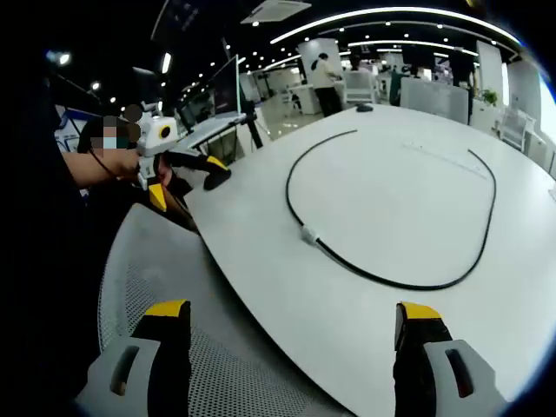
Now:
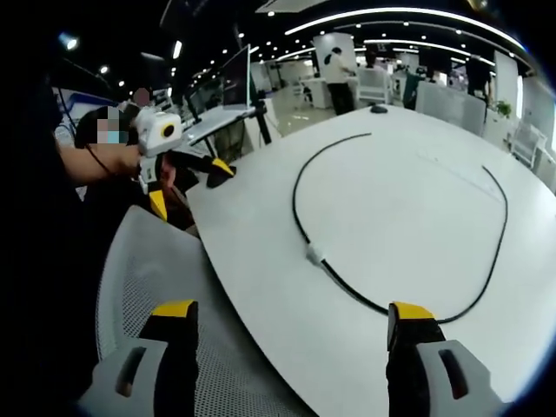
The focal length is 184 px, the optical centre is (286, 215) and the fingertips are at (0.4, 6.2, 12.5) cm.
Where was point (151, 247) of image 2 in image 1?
[152, 246]
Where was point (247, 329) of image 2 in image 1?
[251, 317]
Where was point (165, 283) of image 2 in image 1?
[167, 280]
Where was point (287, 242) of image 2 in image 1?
[283, 229]
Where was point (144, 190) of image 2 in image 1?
[144, 186]
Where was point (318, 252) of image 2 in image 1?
[312, 232]
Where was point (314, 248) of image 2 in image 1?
[307, 229]
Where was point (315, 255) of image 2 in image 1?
[309, 235]
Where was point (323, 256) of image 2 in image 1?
[317, 236]
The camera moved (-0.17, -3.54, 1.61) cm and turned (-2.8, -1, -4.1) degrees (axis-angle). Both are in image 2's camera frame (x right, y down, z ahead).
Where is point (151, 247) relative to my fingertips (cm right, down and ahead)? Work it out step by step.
Same point in image 1: (152, 246)
Lens distortion: too large to triangulate
Estimated depth ≈ 23.9 cm
Right of the camera ≈ -22.0 cm
Down from the camera ≈ 5.1 cm
Offset = (right, down, depth) − fingertips = (-22.0, 5.1, 23.9) − (0.4, 6.2, 12.5) = (-22.4, -1.1, 11.4) cm
Between the fingers? no
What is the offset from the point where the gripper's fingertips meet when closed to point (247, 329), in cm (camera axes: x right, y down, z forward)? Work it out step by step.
Same point in image 1: (251, 317)
Lens distortion: too large to triangulate
Estimated depth ≈ 22.7 cm
Right of the camera ≈ -5.7 cm
Down from the camera ≈ 16.6 cm
Offset = (right, down, depth) − fingertips = (-5.7, 16.6, 22.7) − (0.4, 6.2, 12.5) = (-6.1, 10.4, 10.2) cm
Between the fingers? no
